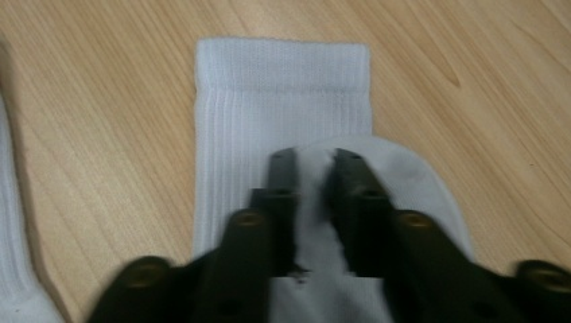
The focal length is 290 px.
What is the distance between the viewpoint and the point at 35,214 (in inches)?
4.18

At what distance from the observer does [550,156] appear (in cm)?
13.7

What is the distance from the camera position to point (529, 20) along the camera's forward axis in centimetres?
14.9

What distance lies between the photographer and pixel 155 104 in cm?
11.8

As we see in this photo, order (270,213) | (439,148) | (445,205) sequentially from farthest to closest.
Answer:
(439,148) > (445,205) > (270,213)

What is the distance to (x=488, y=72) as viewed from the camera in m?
0.141

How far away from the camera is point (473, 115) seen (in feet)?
0.446

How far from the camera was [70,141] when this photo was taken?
0.367ft

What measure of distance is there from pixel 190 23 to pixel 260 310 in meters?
0.121

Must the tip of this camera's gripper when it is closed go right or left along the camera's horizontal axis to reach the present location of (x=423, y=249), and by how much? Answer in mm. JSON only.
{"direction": "right", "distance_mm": 20}

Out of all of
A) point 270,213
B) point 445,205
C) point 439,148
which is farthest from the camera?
point 439,148

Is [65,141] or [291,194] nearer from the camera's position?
[291,194]

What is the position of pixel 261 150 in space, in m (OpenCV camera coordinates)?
(-0.008, -0.004, 0.100)

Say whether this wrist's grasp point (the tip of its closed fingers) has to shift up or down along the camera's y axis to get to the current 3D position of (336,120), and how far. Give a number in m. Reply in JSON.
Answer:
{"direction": "up", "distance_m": 0.022}

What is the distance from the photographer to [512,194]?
0.131 meters

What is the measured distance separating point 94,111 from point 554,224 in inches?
8.01

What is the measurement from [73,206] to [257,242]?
85 mm

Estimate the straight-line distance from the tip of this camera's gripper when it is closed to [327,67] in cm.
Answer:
4.3

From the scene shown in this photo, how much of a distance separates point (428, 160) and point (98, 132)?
0.451 ft

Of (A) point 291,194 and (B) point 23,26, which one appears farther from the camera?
(B) point 23,26

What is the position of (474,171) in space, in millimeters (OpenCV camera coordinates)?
(85, 5, 131)

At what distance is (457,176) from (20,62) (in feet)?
0.612

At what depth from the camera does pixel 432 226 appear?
0.220ft

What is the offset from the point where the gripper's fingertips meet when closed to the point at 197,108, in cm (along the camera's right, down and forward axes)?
(-4.3, -2.7, 0.0)

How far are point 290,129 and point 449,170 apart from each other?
7.6cm

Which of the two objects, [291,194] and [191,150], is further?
[191,150]

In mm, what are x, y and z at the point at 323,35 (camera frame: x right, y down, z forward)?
(18, -57, 133)
